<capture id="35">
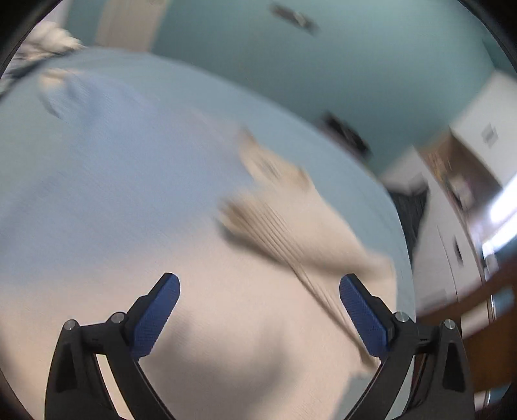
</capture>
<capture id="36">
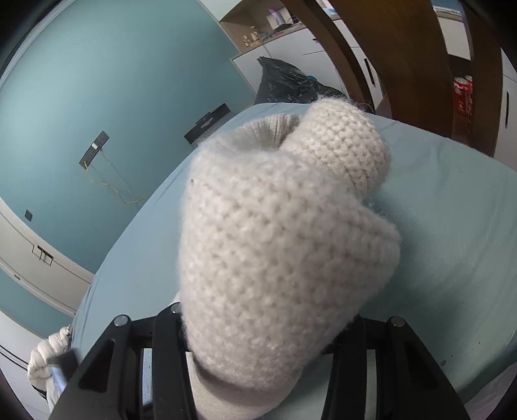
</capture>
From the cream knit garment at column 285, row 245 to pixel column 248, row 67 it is 1756 mm.
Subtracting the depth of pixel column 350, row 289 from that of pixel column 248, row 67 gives 1218 mm.
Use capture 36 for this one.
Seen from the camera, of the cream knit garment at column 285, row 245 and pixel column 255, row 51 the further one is pixel column 255, row 51.
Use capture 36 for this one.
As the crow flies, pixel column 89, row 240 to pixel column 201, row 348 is 2198 mm.
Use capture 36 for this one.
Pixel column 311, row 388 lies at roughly 101 mm from the camera.
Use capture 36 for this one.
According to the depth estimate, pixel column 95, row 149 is 1174 mm from the camera.
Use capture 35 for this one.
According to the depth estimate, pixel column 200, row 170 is 300 mm from the camera.
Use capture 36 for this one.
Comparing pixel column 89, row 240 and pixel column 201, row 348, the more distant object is pixel column 89, row 240.
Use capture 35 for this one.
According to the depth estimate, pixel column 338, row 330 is 260 mm from the camera.
